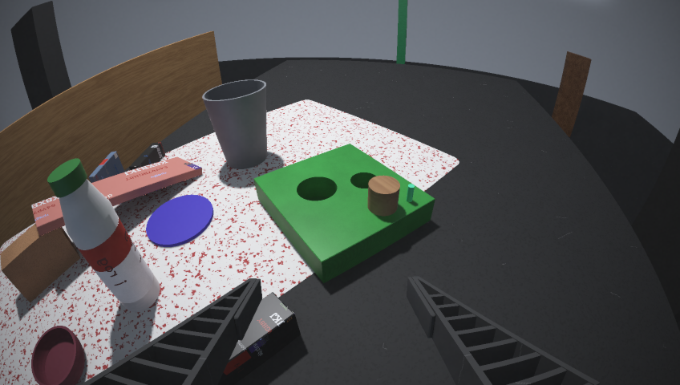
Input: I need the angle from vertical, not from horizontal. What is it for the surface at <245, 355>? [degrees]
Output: 1
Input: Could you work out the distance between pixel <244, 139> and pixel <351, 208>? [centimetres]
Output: 17.9
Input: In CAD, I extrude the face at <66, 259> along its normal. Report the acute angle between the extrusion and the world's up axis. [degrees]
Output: 90
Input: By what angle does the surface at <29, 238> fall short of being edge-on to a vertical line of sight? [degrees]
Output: 90
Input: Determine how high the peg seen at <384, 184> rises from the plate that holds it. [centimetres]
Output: 2.5
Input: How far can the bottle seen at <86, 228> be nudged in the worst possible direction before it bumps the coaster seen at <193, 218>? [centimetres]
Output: 4.0
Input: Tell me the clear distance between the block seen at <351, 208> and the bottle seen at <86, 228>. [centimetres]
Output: 13.7
